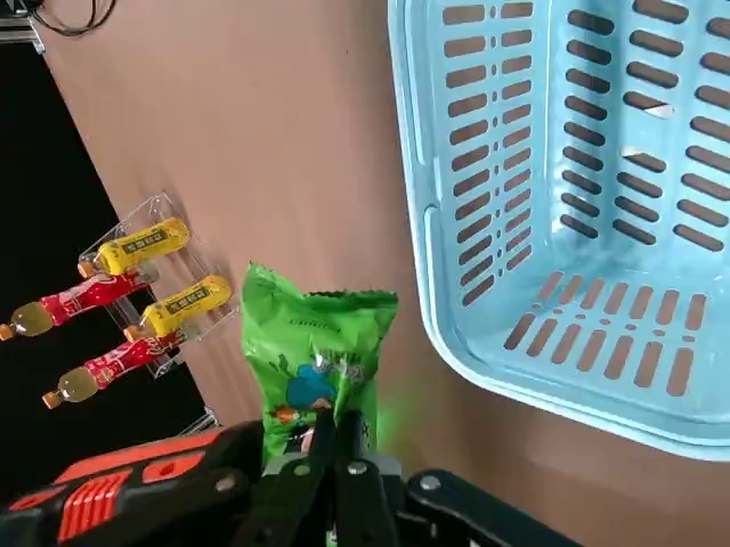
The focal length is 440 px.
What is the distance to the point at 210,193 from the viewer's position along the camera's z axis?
32.85 inches

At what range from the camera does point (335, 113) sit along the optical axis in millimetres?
559

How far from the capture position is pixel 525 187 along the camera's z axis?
40.5 cm

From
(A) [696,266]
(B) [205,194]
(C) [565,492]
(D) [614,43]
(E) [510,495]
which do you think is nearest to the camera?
(D) [614,43]

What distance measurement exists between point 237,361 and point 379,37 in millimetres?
854

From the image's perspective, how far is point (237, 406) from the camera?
124.6cm

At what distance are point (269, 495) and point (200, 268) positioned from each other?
3.210 feet

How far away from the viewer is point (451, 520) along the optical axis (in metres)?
0.09

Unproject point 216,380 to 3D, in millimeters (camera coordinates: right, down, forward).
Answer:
(-430, 300, 1261)

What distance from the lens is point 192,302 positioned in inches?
35.67

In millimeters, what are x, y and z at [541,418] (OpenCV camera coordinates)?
(224, 184, 563)

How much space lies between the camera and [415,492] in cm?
10.0

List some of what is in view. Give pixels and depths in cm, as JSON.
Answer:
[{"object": "green snack", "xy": [316, 347], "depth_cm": 14.5}]

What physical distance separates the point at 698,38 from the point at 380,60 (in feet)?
0.95

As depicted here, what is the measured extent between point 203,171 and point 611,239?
68.9 cm

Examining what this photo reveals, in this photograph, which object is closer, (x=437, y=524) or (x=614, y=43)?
(x=437, y=524)

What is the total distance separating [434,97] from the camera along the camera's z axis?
0.29 metres

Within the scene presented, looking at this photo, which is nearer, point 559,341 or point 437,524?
point 437,524
